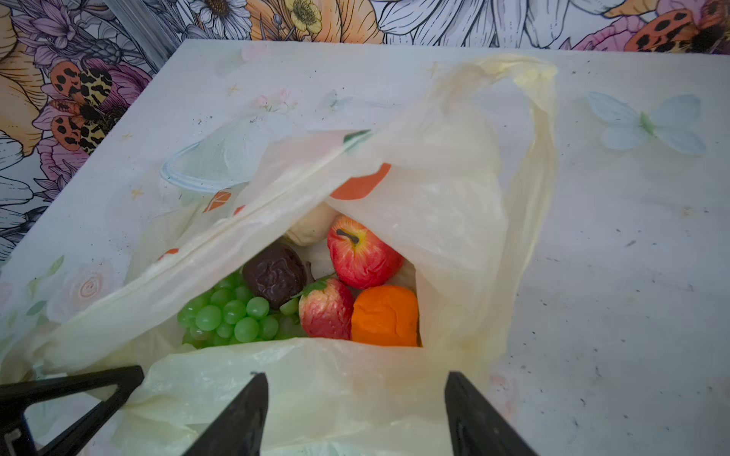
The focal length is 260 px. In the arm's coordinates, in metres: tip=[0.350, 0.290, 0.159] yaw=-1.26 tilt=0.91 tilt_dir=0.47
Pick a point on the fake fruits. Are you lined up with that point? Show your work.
Fake fruits: pixel (326, 308)
Spot straight below the gripper: (387, 374)
Error right in the image ≈ -0.044 m
Error up in the image ≈ 0.048 m
Image right, in the arm's axes = (cos(yaw), sin(yaw)) = (cos(-1.26), sin(-1.26)) = (0.306, -0.952)
Image up, in the arm's axes = (-sin(yaw), cos(yaw)) = (0.952, 0.306)
Move = error right × image right + error up × image up = -0.044 × (0.306, -0.952) + 0.048 × (0.952, 0.306) = (0.032, 0.057) m
Target = tip + move = (0.350, 0.290) + (0.032, 0.057) = (0.382, 0.347) m
Distance to move = √(0.032² + 0.057²) = 0.065 m
Lined up (within 0.02 m)? 0.065 ≥ 0.02, so no
